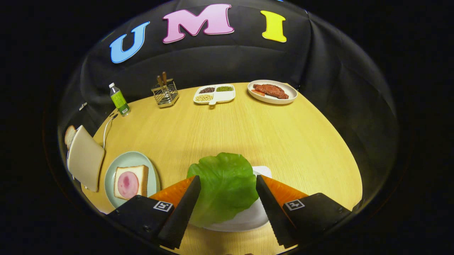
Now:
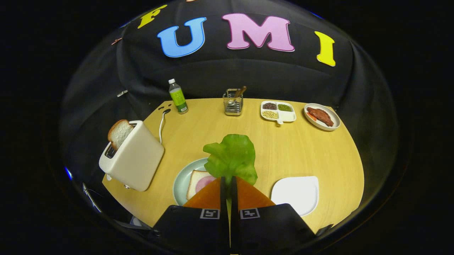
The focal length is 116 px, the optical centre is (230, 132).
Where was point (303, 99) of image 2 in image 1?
[252, 79]
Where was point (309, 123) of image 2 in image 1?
[254, 99]
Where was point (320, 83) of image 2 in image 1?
[270, 60]
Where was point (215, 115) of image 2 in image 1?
[150, 111]
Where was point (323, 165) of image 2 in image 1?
[279, 146]
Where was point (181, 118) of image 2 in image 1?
[122, 120]
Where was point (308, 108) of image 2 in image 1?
[254, 85]
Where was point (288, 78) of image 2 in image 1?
[230, 60]
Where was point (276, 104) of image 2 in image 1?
[215, 87]
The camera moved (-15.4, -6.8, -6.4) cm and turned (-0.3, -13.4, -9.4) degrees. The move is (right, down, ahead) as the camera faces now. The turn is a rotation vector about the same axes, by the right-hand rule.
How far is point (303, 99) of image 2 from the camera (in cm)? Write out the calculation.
In image 1: (252, 79)
Lens distortion: too large to triangulate
Depth by eye ~ 62.9 cm
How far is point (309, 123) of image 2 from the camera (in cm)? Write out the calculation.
In image 1: (254, 99)
Lens distortion: too large to triangulate
Depth by eye ~ 44.3 cm
